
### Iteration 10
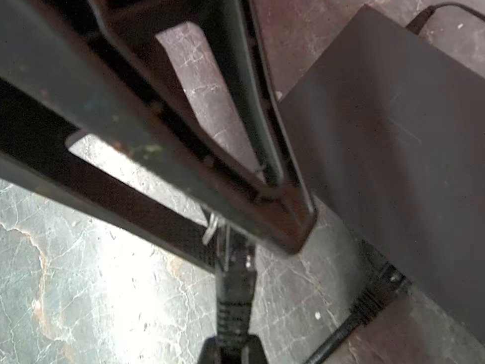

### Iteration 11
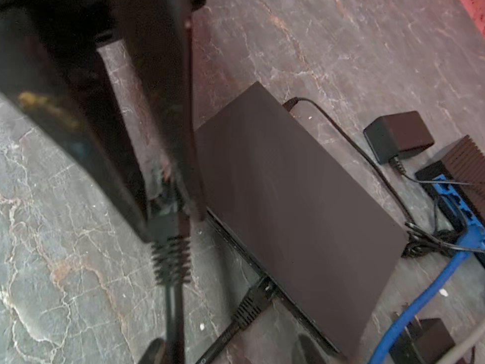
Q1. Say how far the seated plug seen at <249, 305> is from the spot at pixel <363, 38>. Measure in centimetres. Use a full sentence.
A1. From the seated plug seen at <249, 305> to the spot at pixel <363, 38> it is 31.5 centimeters.

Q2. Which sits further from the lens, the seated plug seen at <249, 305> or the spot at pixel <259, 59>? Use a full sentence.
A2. Checking the spot at pixel <259, 59> against the seated plug seen at <249, 305>, the farther from the camera turns out to be the spot at pixel <259, 59>.

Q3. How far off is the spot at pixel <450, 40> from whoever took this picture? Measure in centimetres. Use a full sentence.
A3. The camera depth at the spot at pixel <450, 40> is 45.7 centimeters.

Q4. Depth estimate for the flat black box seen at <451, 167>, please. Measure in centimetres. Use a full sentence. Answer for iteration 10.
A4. The flat black box seen at <451, 167> lies at roughly 17.7 centimeters from the camera.

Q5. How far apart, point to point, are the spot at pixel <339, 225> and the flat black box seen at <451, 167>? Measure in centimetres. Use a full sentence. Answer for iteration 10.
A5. The straight-line distance between the spot at pixel <339, 225> and the flat black box seen at <451, 167> is 6.3 centimeters.

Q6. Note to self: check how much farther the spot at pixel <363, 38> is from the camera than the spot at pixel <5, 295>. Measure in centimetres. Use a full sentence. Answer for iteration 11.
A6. The depth offset of the spot at pixel <363, 38> relative to the spot at pixel <5, 295> is 21.1 centimeters.

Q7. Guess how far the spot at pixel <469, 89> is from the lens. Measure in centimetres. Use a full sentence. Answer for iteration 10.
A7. The spot at pixel <469, 89> lies at roughly 18.2 centimeters from the camera.

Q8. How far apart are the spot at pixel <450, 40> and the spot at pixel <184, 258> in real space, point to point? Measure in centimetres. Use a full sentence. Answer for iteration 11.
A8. From the spot at pixel <450, 40> to the spot at pixel <184, 258> it is 49.3 centimeters.

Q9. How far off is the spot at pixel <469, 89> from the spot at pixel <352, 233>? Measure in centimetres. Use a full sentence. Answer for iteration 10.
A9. A string stretched from the spot at pixel <352, 233> to the spot at pixel <469, 89> would measure 9.4 centimeters.

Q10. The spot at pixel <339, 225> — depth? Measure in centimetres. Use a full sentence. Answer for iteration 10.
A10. The distance from the camera to the spot at pixel <339, 225> is 20.2 centimeters.

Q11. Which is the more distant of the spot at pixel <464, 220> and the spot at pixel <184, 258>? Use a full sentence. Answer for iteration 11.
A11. Between the spot at pixel <464, 220> and the spot at pixel <184, 258>, the greater distance from the camera belongs to the spot at pixel <464, 220>.

